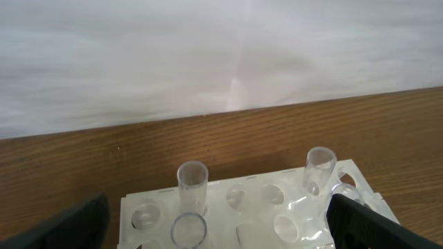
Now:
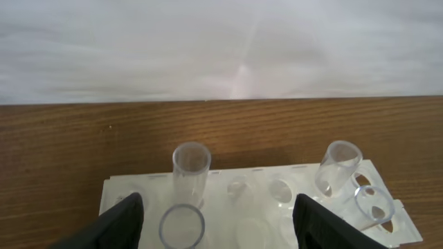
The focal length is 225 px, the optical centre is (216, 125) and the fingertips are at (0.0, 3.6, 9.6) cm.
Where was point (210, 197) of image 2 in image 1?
[211, 205]
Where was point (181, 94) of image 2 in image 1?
[180, 111]
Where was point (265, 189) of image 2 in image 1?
[260, 194]
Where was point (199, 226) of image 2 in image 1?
[202, 229]
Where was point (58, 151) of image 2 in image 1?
[74, 175]
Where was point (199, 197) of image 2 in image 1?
[202, 205]
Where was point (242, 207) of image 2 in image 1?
[241, 211]
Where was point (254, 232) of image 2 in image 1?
[252, 232]
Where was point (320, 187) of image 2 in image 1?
[307, 188]
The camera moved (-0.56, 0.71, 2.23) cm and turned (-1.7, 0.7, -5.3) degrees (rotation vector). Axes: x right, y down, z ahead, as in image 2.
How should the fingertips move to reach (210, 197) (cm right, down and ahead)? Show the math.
Match in image 1: (211, 205)
Lens distortion: small
With the camera's turn undone = (211, 205) rotated by (1.7, -0.7, 5.3) degrees = (201, 197)
Disparity in x = 201 - 210 = -9 px, too small to triangulate
Estimated depth ≈ 13.0 cm
Right of the camera = (x - centre x) × depth / focal length = (210 - 216) × 13.0 / 225 = -0.3 cm
Down from the camera = (y - centre y) × depth / focal length = (197 - 125) × 13.0 / 225 = 4.2 cm
Offset = (right, down, depth) - fingertips = (-0.3, 4.2, 13.0) - (0.0, 3.6, 9.6) = (-0.3, 0.6, 3.4) cm
Is that point where the fingertips would close? no
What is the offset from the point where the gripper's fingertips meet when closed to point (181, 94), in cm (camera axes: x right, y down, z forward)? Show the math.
Match in image 1: (180, 111)
Lens distortion: small
With the camera's turn undone = (180, 111) rotated by (1.7, -0.7, 5.3) degrees = (179, 101)
Disparity in y = 101 - 94 = 7 px, too small to triangulate
Estimated depth ≈ 28.2 cm
Right of the camera = (x - centre x) × depth / focal length = (181 - 216) × 28.2 / 225 = -4.4 cm
Down from the camera = (y - centre y) × depth / focal length = (94 - 125) × 28.2 / 225 = -3.9 cm
Offset = (right, down, depth) - fingertips = (-4.4, -3.9, 28.2) - (0.0, 3.6, 9.6) = (-4.4, -7.5, 18.6) cm
Is that point where the fingertips would close? no
